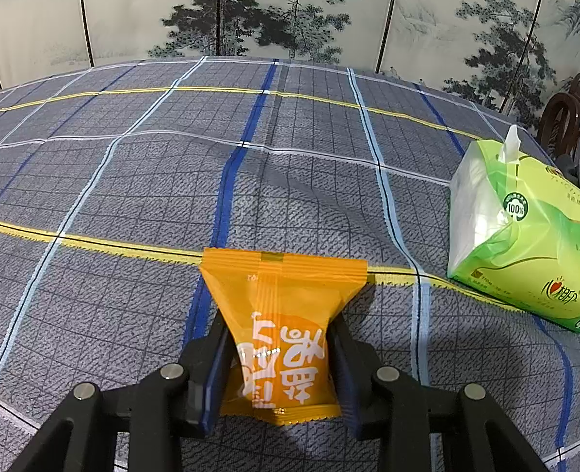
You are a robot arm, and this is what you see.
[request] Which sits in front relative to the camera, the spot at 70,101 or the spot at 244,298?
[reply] spot at 244,298
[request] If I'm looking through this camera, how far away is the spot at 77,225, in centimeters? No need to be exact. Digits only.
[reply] 15
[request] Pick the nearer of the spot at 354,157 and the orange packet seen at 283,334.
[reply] orange packet seen at 283,334
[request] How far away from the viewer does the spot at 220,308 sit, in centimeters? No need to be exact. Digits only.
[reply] 10
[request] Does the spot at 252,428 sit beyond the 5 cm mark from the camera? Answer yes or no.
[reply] yes
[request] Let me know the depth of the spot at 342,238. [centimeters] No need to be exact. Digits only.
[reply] 15
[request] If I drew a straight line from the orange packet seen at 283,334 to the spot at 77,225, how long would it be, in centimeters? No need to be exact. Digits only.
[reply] 15
